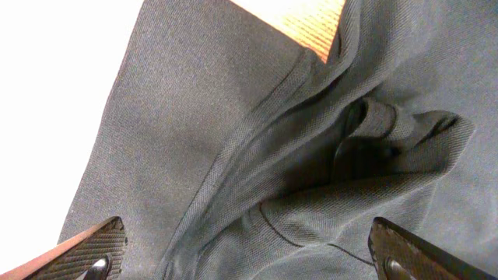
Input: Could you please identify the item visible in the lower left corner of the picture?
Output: It appears to be the tip of a dark gripper finger.
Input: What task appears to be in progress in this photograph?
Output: The gripper appears to be handling a piece of cloth, possibly to fold it or spread it out.
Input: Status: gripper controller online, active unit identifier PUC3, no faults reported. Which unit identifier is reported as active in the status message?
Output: The active unit identifier is PUC3.
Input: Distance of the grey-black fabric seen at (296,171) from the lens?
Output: 0.149m
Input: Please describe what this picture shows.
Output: The picture shows a crumpled, dark grey piece of fabric on a bright surface, with two dark gripper fingers visible at the lower corners.
